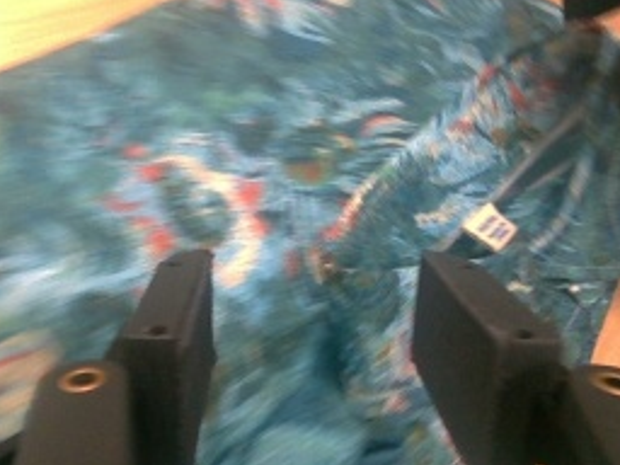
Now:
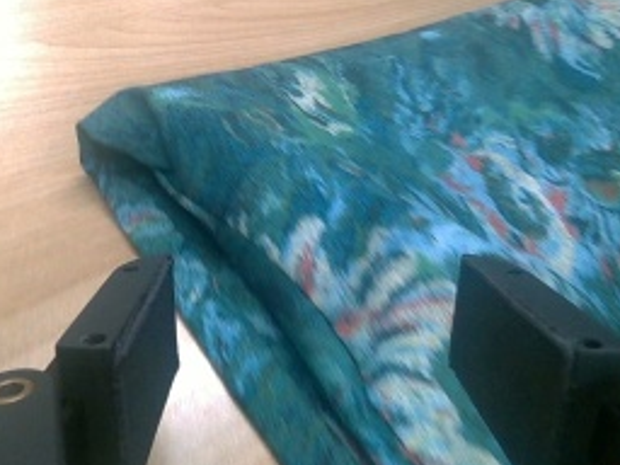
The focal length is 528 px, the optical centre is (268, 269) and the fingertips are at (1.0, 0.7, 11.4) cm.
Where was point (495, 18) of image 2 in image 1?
[191, 0]
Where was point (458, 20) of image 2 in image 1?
[146, 12]
